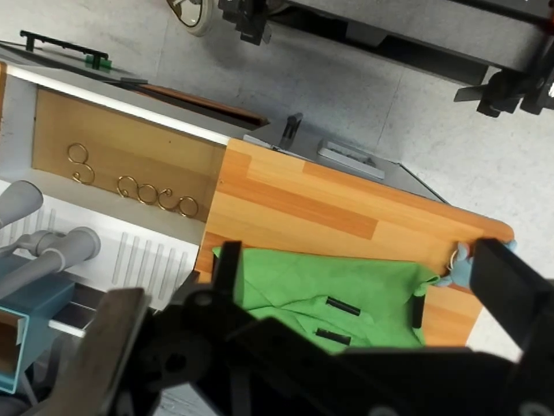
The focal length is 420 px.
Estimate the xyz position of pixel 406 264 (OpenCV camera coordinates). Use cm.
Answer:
(17.6, 7.6, 56.9)

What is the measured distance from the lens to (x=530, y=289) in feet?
0.370

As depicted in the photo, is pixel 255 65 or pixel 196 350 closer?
pixel 196 350

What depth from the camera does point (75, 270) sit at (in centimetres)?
63.9

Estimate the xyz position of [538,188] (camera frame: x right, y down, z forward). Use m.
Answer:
(0.717, -0.055, 1.138)

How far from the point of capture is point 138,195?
0.706 meters

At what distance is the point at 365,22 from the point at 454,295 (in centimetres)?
38.0

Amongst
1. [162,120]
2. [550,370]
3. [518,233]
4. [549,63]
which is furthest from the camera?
[518,233]

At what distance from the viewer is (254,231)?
0.589 metres

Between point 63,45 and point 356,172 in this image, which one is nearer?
point 356,172

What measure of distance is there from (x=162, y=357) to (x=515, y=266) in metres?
0.103

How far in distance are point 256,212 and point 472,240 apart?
11.49 inches

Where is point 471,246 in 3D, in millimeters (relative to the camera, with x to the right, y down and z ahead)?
(261, 51, 558)

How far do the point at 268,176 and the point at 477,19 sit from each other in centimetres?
30.3

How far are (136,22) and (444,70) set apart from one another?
819 millimetres

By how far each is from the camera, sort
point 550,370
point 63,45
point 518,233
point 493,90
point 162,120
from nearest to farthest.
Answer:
1. point 550,370
2. point 493,90
3. point 162,120
4. point 63,45
5. point 518,233

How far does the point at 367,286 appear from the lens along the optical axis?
1.911ft

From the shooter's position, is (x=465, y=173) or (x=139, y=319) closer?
(x=139, y=319)

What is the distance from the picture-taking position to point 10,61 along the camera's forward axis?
637 mm

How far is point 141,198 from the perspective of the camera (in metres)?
0.708

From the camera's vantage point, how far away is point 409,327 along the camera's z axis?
59.4 cm

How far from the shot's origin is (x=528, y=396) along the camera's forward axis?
2.77 inches

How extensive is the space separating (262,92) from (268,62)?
0.258 ft
